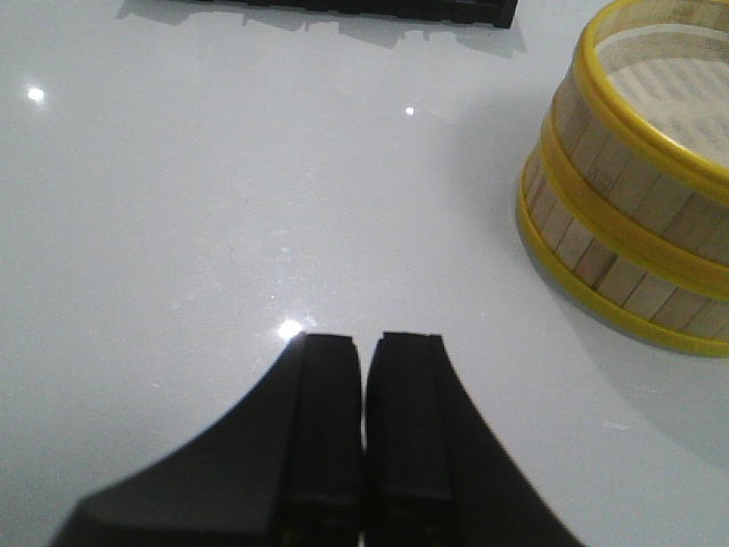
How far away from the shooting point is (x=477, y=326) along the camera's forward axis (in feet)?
1.151

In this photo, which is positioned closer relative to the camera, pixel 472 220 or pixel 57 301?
pixel 57 301

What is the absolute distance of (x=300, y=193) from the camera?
414 millimetres

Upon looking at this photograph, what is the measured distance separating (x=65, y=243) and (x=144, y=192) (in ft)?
0.207

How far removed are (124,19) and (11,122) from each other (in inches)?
6.73

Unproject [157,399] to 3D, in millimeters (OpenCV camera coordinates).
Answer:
(-112, 81, 303)

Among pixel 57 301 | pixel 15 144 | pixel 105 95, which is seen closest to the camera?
pixel 57 301

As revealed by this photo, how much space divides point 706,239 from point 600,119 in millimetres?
83

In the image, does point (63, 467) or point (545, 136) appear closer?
point (63, 467)

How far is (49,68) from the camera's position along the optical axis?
0.486m

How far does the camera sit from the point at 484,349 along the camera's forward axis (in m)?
0.340

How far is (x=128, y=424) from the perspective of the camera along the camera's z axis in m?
0.293

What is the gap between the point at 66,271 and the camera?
0.351 metres

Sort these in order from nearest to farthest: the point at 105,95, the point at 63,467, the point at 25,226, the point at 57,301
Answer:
the point at 63,467
the point at 57,301
the point at 25,226
the point at 105,95

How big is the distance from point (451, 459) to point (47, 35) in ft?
1.905

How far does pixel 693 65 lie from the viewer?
1.299 ft

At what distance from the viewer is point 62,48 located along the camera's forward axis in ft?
1.667

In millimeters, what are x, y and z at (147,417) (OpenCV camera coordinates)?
(-115, 89, 296)

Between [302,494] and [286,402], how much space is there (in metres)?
0.018

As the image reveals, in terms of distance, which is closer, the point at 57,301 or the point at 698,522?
the point at 698,522

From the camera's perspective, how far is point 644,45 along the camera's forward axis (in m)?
0.391

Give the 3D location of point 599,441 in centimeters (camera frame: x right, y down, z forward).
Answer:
(12.9, 10.6, 30.9)

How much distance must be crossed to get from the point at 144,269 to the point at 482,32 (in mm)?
425
